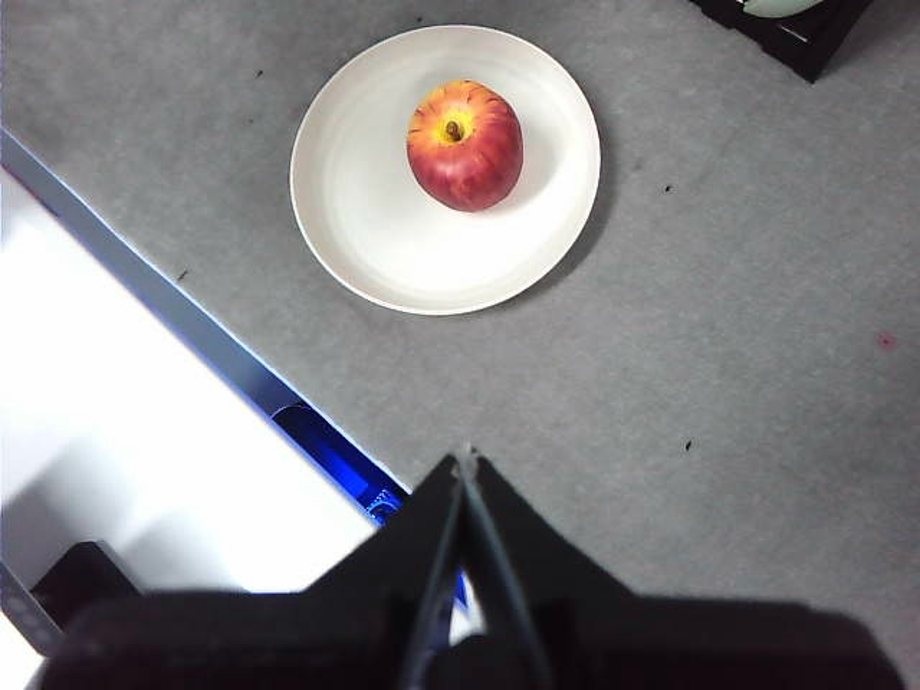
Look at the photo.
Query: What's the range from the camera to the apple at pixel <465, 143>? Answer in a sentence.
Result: I'd say 14.7 inches.
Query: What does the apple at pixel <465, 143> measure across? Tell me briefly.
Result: 2.7 inches or so.
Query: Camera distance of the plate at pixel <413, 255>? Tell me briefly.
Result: 16.7 inches.
